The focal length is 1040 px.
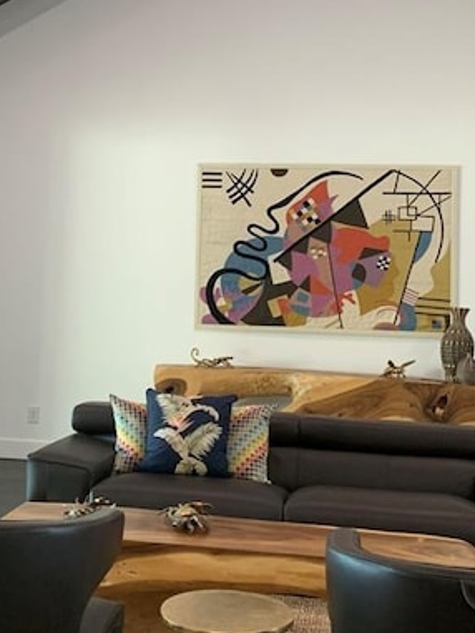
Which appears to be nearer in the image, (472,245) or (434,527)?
(434,527)

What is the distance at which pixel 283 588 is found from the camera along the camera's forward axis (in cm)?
365

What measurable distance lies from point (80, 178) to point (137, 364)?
1.34 m

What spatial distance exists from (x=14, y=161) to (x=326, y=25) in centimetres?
236

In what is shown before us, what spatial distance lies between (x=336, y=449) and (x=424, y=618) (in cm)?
259

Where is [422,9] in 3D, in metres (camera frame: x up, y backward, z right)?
(2.04, -6.81, 1.23)

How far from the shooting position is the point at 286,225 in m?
6.90

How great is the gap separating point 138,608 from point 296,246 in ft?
11.7

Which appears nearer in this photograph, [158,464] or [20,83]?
[158,464]

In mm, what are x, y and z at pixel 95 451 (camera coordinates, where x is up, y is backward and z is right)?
(-608, -4826, -650)

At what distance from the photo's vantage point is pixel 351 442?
4.94 meters

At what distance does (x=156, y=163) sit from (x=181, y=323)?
3.62 feet

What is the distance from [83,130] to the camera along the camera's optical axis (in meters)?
7.14

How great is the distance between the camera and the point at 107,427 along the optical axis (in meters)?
5.09

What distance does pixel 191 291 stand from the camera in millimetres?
7028

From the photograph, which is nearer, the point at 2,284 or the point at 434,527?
the point at 434,527

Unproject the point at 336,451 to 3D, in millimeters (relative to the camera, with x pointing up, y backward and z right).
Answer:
(-620, -4967, 459)

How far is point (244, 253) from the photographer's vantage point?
696 cm

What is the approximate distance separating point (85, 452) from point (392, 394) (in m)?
2.30

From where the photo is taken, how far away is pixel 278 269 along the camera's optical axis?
692cm

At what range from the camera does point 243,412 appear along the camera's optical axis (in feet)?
16.2
